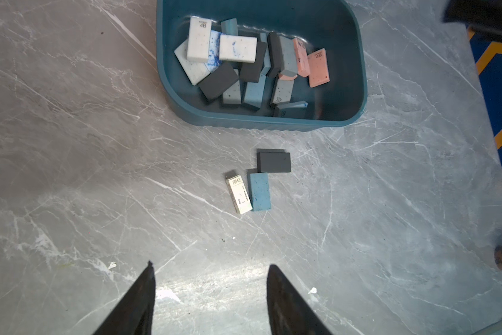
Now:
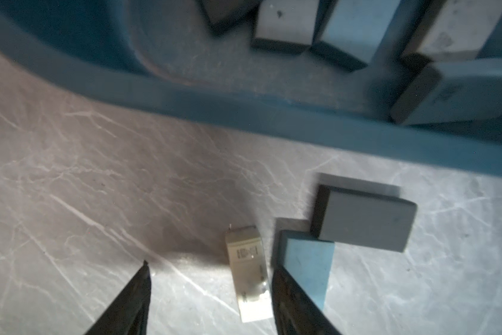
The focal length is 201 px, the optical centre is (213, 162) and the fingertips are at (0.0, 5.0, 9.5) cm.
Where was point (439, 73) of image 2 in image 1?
[278, 108]
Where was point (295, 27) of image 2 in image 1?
[235, 98]
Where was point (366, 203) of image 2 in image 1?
[273, 155]
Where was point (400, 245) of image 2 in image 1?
[289, 169]
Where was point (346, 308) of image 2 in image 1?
[280, 204]
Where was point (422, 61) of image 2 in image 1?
[274, 105]
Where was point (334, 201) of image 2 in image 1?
[262, 157]
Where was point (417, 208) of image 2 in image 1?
[290, 154]
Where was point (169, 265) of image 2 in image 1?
[203, 201]
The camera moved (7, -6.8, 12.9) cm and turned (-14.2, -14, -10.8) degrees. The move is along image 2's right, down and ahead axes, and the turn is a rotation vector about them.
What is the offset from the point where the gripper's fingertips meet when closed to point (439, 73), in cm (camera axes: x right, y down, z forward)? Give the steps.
Same point in image 1: (278, 108)
Lens distortion: small
With the camera's turn undone = (278, 108) rotated by (14.2, 14, 10.8) degrees = (366, 60)
Shift in x = 366 - 439 = -73 px
Pixels from centre = 366 - 213 = 153 px
Depth = (focal length * move right - pixels from centre * move ahead) / shift = (201 * 7 - 153 * 12.9) / (-73) = (1407 - 1973.7) / (-73) = -566.7 / (-73) = 7.8 cm
Right of the camera: about 8.8 cm
Down from the camera: about -3.3 cm
From the fingertips = (right, down, depth) - fingertips = (8.8, -3.3, 7.8) - (0.0, 5.0, 9.5) = (8.8, -8.3, -1.7) cm
Between the fingers? no
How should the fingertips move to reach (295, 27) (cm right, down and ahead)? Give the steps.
Same point in image 1: (235, 98)
Lens distortion: small, but non-square pixels can throw off triangulation
Depth by eye: about 8.4 cm
Right of the camera: about 3.5 cm
Down from the camera: about -5.3 cm
From the fingertips = (right, down, depth) - fingertips = (3.5, -5.3, 8.4) - (0.0, 5.0, 9.5) = (3.5, -10.3, -1.1) cm
Between the fingers? no
